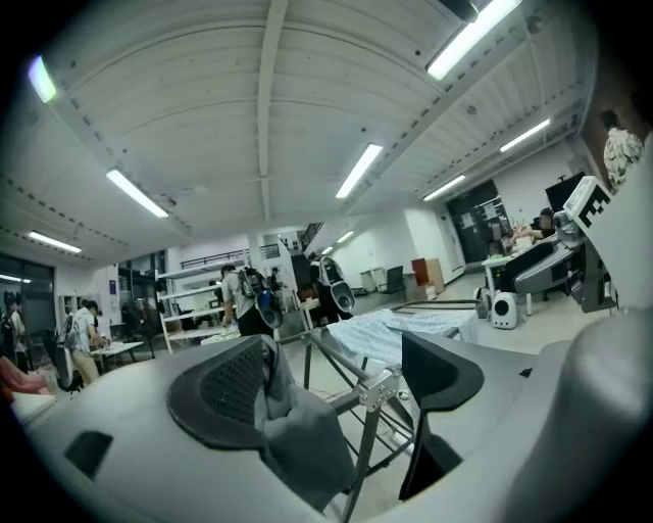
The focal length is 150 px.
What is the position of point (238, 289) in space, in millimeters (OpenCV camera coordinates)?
(-1112, 358, 1698)

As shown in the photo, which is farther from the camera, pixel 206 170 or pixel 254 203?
pixel 254 203

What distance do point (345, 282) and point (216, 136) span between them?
2547 millimetres

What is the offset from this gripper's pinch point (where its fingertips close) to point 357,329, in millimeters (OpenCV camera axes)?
(102, 223, 470)

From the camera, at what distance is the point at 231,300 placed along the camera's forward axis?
5.753 feet

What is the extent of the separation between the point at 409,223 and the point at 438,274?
5.026 ft

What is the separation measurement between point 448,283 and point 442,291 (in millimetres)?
716

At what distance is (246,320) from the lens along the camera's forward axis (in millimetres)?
1604

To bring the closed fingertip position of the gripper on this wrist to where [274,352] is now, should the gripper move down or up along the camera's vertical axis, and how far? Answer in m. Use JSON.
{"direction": "down", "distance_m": 0.272}

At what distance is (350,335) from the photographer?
558 millimetres

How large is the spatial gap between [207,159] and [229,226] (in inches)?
77.49

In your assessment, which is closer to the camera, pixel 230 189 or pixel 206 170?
pixel 206 170

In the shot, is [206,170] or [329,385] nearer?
[329,385]

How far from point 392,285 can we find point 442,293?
4.471 ft

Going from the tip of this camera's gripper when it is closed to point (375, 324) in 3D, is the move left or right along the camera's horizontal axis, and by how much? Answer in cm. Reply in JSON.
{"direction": "right", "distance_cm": 17.5}

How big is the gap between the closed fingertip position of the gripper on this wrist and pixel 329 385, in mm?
1790

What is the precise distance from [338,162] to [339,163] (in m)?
0.036

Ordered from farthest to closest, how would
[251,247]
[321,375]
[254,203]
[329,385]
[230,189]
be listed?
[251,247], [254,203], [230,189], [321,375], [329,385]

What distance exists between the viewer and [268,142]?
1.593 m

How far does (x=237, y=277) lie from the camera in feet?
5.794

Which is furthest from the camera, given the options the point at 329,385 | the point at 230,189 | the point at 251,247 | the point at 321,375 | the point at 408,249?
the point at 408,249

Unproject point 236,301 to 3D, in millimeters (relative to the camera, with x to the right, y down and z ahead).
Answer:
(-1146, 511, 1690)

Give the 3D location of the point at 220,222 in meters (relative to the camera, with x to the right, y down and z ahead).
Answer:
(-2.518, -0.876, 3.090)

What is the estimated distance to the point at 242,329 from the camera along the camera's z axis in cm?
160.4

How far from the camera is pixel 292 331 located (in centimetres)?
341.4

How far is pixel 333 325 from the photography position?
0.663 meters

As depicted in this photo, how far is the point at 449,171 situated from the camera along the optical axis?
2899 mm
